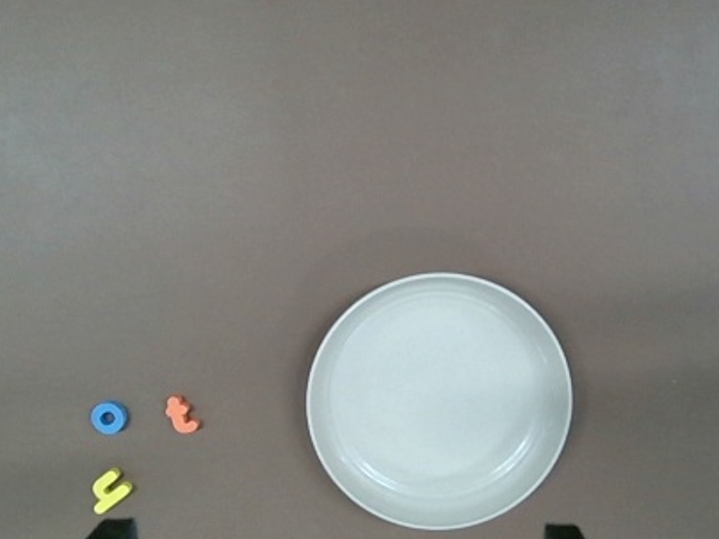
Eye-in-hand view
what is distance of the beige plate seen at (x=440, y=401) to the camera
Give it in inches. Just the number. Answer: 20.8
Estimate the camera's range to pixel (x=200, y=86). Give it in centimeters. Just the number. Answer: 51.0
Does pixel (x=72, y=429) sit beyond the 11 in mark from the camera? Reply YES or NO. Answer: YES.
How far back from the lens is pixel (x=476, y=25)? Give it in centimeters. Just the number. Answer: 49.9
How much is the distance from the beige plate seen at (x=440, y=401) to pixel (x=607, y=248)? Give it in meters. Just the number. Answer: 0.173
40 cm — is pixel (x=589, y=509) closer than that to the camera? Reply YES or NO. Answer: NO.
